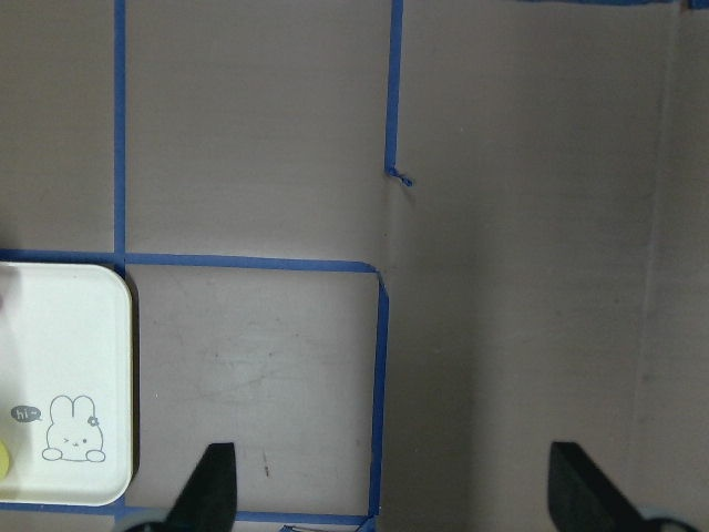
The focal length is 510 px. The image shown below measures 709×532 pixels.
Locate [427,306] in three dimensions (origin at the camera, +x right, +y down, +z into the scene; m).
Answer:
(0.062, 0.038, 0.470)

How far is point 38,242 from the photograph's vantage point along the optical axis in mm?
463

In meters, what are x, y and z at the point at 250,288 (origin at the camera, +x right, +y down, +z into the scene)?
(-0.099, 0.021, 0.468)

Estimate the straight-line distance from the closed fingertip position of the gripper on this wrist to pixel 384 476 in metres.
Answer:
0.353

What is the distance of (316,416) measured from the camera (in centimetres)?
47.9

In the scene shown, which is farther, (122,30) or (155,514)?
(155,514)

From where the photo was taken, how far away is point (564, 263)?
467mm

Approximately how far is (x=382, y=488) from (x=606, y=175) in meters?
0.355

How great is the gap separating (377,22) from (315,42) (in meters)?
0.057

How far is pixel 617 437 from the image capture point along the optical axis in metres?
0.482

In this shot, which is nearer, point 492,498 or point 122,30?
point 122,30

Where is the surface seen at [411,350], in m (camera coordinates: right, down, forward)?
(0.048, 0.079, 0.474)

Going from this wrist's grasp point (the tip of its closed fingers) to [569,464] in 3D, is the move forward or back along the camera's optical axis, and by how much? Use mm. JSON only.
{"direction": "back", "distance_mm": 29}

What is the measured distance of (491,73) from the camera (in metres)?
0.451

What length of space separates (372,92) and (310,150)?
74mm

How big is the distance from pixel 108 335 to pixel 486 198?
36.7cm

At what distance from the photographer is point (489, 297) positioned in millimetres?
470

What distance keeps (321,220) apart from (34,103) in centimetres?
27.4

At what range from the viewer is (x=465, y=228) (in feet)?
1.522

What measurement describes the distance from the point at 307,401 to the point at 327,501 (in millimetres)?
99

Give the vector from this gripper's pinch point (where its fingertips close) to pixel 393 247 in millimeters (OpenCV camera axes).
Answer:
(20, -74, 305)

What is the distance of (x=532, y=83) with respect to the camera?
1.484ft

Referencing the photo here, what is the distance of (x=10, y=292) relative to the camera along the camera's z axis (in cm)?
46.6

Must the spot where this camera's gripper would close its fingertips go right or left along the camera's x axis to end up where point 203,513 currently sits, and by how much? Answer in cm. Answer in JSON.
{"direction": "left", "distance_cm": 4.7}
